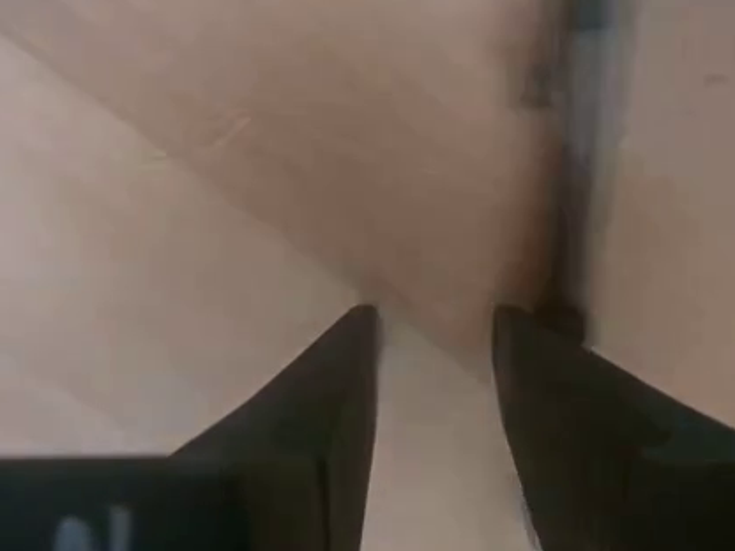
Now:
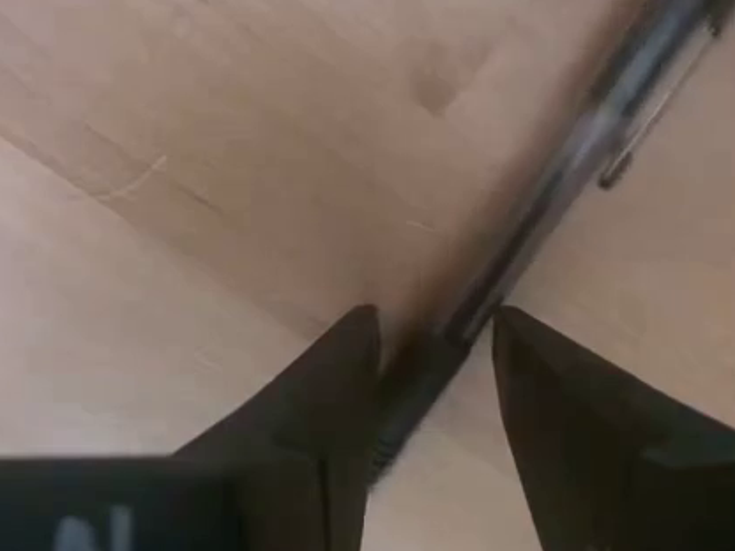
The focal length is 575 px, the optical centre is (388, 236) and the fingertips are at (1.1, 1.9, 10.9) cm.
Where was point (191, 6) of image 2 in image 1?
out of view
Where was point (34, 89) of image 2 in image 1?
[124, 49]
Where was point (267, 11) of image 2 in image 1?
out of view
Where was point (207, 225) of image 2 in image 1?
[279, 184]
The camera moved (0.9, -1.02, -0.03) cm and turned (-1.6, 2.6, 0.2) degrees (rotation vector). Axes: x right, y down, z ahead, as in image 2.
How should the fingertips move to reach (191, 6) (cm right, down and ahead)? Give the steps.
In image 1: out of view, so can't triangulate
Depth ≈ 9.6 cm
Right of the camera = (x - centre x) × depth / focal length = (191 - 388) × 9.6 / 575 = -3.3 cm
Down from the camera = (y - centre y) × depth / focal length = (6 - 236) × 9.6 / 575 = -3.8 cm
Offset = (right, down, depth) - fingertips = (-3.3, -3.8, 9.6) - (1.1, 1.9, 10.9) = (-4.4, -5.7, -1.3) cm
Between the fingers? no
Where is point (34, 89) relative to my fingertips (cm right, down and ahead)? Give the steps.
In image 1: (124, 49)
Lens distortion: small
With the camera's turn undone = (124, 49) rotated by (1.6, -2.6, -0.2) degrees = (88, 28)
Parallax in y = 28 - 89 = -61 px
Pixels from centre = 28 - 236 = -208 px
Depth = (focal length × move down - pixels from centre × move ahead) / parallax = (575 × (-1.02) - (-208) × (-0.03)) / (-61) = (-586.5 - 6.24) / (-61) = -592.74 / (-61) = 9.7 cm
Right of the camera = (x - centre x) × depth / focal length = (34 - 388) × 9.7 / 575 = -6.0 cm
Down from the camera = (y - centre y) × depth / focal length = (89 - 236) × 9.7 / 575 = -2.5 cm
Offset = (right, down, depth) - fingertips = (-6.0, -2.5, 9.7) - (1.1, 1.9, 10.9) = (-7.1, -4.4, -1.2) cm
Between the fingers? no
